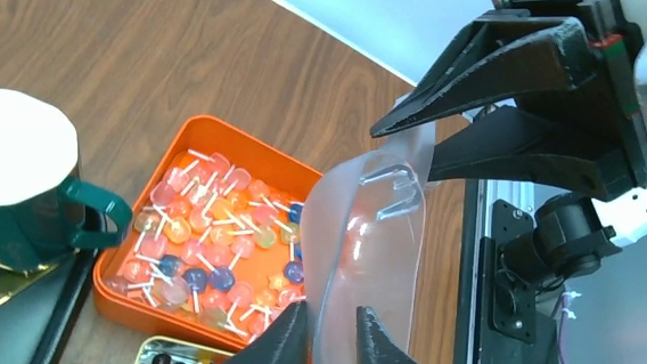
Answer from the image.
By how much should the gripper move forward to bring its tips level with the glossy black tray at (29, 328)?
=> 8.3 centimeters
how far is the orange tray at (206, 134) in front of gripper along the direction its pointing
=> 26.9 centimeters
By how much, and which way, is the glossy black tray at (29, 328) off to the side of the gripper?
=> Left by 22.6 centimeters
Is the orange tray at (206, 134) right of the gripper or left of it?
=> Left
